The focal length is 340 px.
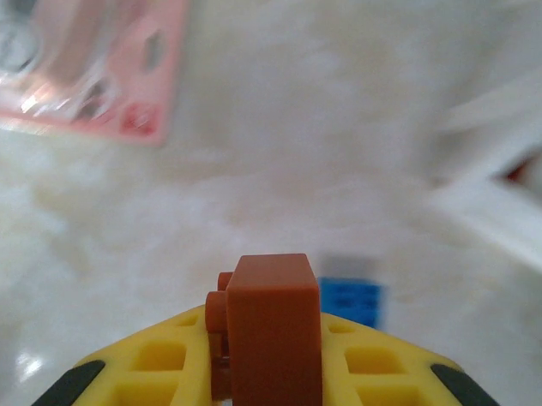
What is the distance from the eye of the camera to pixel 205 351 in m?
0.068

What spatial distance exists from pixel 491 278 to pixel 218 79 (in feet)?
0.666

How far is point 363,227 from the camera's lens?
0.196 meters

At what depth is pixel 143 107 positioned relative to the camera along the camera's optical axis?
176 mm

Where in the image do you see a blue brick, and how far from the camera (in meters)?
(352, 300), 0.172 meters

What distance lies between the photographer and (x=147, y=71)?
0.177m

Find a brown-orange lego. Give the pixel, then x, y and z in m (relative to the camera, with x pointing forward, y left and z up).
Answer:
(272, 314), at (0.065, 0.000, -0.022)

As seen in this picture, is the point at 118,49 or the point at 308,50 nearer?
the point at 118,49

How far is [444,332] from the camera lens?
203mm

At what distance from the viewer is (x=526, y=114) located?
0.138 m

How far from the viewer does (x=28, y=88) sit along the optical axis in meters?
0.156

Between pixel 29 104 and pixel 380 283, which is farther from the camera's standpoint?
pixel 380 283

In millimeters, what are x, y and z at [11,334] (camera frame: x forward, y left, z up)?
(165, 130, -66)

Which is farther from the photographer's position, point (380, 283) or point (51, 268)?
point (380, 283)

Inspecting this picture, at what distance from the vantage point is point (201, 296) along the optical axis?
0.592 ft

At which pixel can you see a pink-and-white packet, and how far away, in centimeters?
(91,66), 17.1 centimeters

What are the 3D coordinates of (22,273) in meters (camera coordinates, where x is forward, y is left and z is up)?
(0.166, 0.126, -0.036)

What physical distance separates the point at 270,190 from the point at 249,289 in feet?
0.411

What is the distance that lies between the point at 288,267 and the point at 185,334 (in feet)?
0.091
